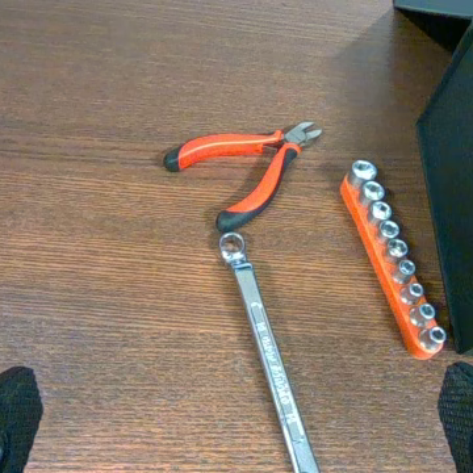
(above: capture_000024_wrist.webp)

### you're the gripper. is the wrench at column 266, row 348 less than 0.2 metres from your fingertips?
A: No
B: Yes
B

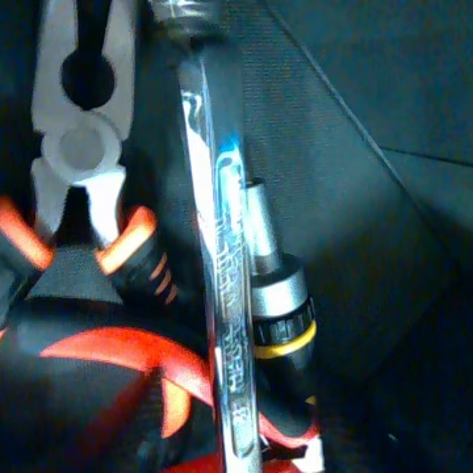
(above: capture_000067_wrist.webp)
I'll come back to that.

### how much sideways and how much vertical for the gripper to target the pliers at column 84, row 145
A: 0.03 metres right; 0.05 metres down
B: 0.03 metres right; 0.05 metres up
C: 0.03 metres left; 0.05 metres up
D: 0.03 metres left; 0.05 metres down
C

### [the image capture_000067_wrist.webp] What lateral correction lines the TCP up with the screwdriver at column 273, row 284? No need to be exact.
0.01 metres right.

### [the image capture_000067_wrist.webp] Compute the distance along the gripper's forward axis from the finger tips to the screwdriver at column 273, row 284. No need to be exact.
0.03 metres.

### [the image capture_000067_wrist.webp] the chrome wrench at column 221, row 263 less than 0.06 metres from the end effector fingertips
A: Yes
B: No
A

